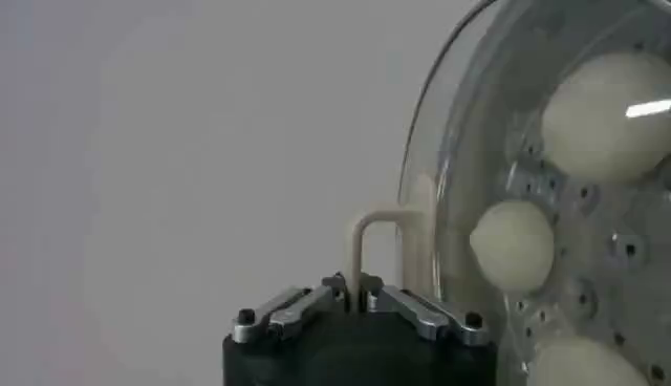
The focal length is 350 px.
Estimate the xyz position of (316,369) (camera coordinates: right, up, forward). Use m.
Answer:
(-0.007, -0.056, 0.111)

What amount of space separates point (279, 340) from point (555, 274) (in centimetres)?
22.7

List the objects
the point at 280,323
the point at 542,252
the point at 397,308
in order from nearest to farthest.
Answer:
1. the point at 280,323
2. the point at 397,308
3. the point at 542,252

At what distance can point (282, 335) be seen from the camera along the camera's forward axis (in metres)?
0.126

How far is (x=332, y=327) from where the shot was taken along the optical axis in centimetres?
13.6

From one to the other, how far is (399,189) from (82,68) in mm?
522

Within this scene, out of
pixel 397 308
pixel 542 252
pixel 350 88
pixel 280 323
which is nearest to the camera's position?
pixel 280 323

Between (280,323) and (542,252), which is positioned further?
(542,252)

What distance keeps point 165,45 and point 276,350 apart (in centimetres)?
55.1

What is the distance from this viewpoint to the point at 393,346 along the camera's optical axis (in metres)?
0.125

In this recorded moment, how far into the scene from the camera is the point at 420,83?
0.516 m

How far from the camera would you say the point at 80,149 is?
0.532 metres

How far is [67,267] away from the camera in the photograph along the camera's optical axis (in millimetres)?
532

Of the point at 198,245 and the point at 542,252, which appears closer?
the point at 542,252

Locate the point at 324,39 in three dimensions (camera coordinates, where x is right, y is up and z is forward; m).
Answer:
(-0.018, 0.232, 0.506)

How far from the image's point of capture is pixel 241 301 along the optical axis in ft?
1.708

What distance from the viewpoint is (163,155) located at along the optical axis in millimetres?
526

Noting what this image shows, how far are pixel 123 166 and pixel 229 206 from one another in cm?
18.0

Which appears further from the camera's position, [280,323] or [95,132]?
[95,132]

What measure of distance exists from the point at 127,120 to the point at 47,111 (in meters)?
0.127

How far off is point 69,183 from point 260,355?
574 millimetres

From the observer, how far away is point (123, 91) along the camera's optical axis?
52.9 centimetres

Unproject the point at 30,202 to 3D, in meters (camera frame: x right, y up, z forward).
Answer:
(-0.476, -0.008, 0.535)
